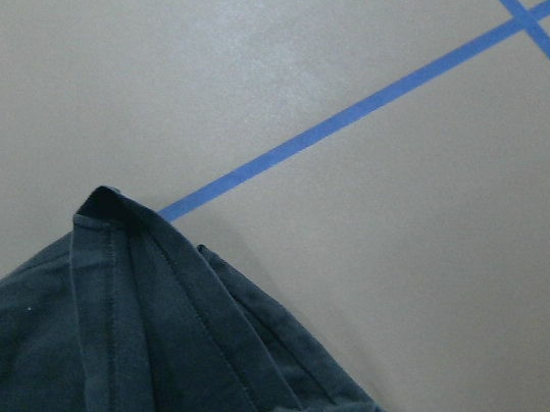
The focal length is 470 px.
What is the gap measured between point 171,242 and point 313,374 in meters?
0.104

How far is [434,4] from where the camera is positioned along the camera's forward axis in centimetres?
31.6

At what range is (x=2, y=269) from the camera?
0.284 m

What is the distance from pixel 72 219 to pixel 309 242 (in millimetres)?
138

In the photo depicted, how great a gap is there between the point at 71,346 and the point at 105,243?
2.28 inches

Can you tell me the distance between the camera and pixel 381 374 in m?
0.253

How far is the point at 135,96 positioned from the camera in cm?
31.3

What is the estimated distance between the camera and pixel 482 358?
252 millimetres

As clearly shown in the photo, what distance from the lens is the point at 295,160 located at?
291 millimetres

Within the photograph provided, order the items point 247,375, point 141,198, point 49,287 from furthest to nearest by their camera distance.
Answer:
1. point 141,198
2. point 49,287
3. point 247,375

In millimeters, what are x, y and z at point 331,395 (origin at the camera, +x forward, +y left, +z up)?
(242, -29, -97)

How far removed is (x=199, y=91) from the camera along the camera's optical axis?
0.311 m

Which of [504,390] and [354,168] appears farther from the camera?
[354,168]

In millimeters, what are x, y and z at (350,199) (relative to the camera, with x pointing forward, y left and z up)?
(282, -45, 4)

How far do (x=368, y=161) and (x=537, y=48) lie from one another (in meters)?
0.131

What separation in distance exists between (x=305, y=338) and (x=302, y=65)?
0.173m

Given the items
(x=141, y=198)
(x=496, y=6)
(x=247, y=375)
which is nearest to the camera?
(x=247, y=375)

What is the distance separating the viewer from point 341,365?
255 millimetres

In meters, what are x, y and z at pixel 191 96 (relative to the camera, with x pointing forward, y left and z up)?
(0.310, 0.055, 0.072)

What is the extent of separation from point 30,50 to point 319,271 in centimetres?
25.6

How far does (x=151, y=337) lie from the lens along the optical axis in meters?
0.249

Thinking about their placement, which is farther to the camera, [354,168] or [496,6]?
[496,6]
